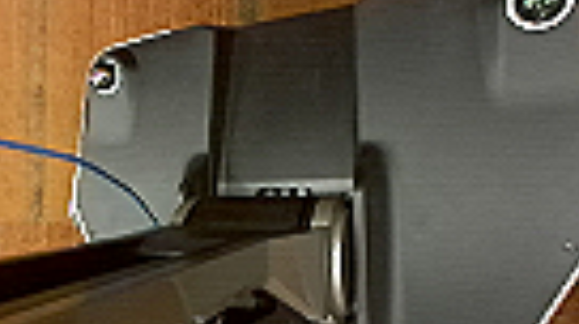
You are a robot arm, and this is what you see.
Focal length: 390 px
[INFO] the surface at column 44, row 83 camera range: 103.0 centimetres.
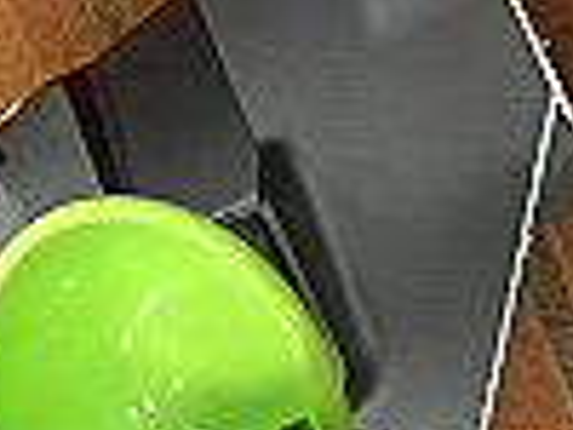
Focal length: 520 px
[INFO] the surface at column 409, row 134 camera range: 41.7 centimetres.
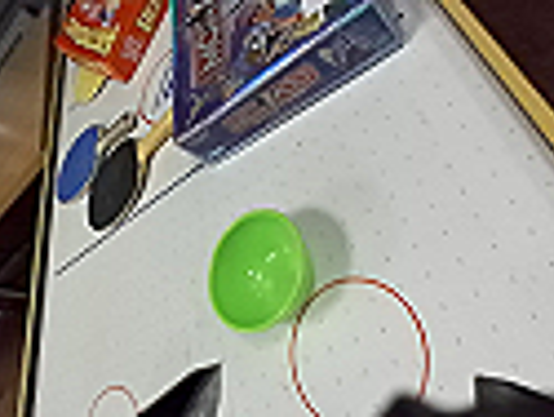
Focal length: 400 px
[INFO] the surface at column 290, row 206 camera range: 42.3 centimetres.
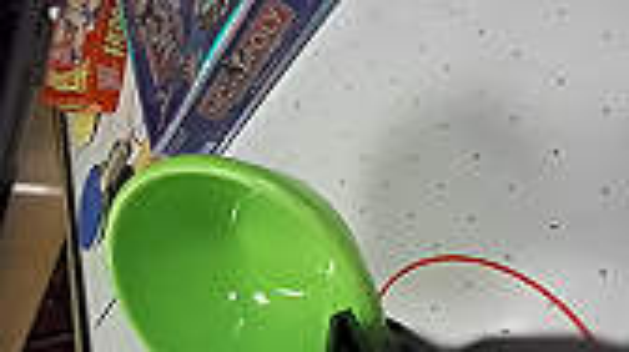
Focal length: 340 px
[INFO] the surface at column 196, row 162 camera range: 12.3 centimetres.
